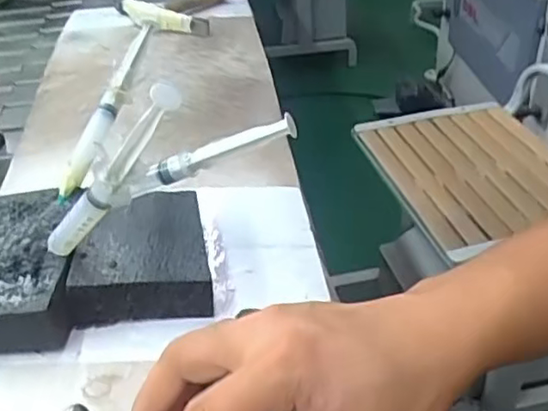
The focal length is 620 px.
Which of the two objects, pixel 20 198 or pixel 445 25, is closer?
pixel 20 198

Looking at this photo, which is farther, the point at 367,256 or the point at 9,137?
the point at 367,256

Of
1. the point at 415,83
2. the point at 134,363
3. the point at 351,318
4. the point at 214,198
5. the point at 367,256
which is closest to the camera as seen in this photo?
the point at 351,318

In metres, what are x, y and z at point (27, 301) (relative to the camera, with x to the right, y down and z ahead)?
(-0.146, 0.057, 0.364)

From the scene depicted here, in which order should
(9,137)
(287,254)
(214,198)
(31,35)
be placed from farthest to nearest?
(31,35) → (9,137) → (214,198) → (287,254)

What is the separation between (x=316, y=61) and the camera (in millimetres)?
2283

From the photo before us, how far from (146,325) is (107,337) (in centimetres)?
2.4

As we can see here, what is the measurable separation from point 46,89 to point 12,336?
0.38 meters

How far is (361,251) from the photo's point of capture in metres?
1.42

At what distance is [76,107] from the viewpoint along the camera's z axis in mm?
629

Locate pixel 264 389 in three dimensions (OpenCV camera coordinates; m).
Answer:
(-0.004, 0.077, 0.260)

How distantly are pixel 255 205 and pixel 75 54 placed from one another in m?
0.38

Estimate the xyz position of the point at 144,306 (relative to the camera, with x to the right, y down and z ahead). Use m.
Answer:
(-0.080, 0.062, 0.382)

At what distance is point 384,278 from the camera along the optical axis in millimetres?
1320

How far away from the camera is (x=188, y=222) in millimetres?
422

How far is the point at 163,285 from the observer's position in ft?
1.23

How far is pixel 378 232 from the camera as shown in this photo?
141.3 cm

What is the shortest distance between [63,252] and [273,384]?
18.5 centimetres

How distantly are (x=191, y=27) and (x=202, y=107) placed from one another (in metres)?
0.20

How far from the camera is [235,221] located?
0.47 metres

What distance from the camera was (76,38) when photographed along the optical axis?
2.581 feet

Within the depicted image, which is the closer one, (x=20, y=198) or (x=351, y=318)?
(x=351, y=318)

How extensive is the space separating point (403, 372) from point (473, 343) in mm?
42
